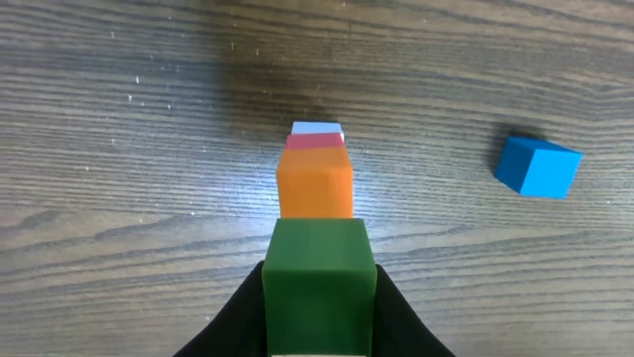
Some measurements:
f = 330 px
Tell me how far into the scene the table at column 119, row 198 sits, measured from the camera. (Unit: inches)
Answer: Around 7.7 inches
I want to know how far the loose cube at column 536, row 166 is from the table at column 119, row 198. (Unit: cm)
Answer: Around 23.5 centimetres
